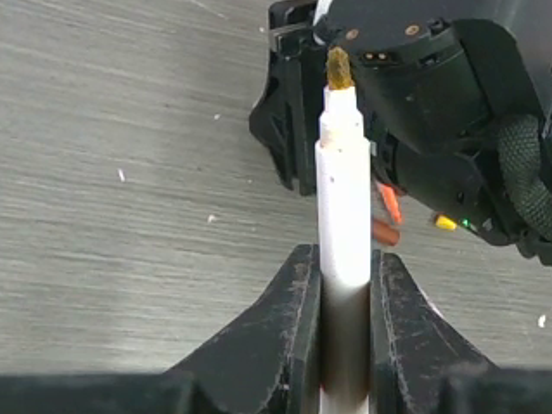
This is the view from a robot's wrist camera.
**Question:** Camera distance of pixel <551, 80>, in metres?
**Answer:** 0.210 metres

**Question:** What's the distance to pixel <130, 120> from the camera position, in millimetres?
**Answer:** 410 millimetres

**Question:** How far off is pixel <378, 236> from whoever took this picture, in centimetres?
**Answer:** 42.7 centimetres

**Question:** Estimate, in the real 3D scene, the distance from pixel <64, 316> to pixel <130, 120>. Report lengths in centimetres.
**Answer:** 11.8 centimetres

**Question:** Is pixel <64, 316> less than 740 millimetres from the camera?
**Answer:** yep

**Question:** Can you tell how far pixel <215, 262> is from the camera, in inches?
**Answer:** 15.8 inches

